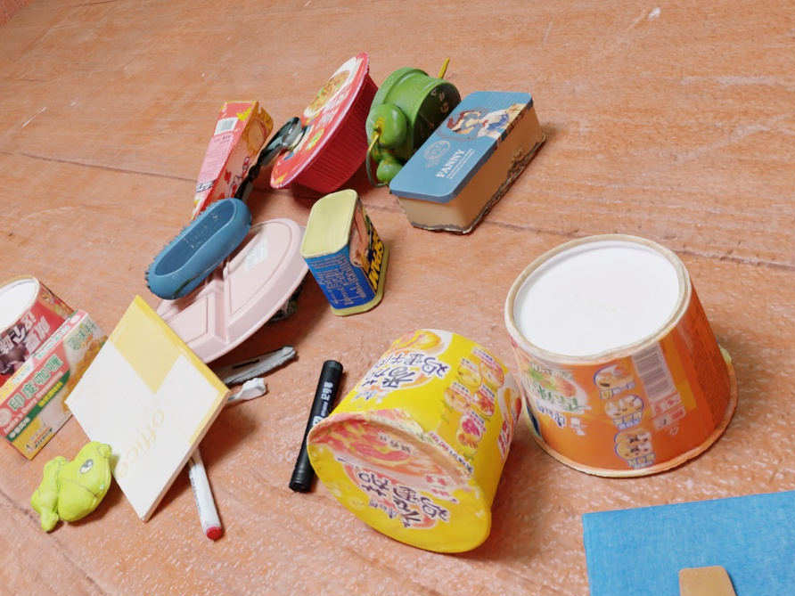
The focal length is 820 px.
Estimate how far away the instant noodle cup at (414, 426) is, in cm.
59.4
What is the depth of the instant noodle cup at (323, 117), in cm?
97.9
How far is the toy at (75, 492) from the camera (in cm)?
79.4
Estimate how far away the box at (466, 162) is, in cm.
86.2
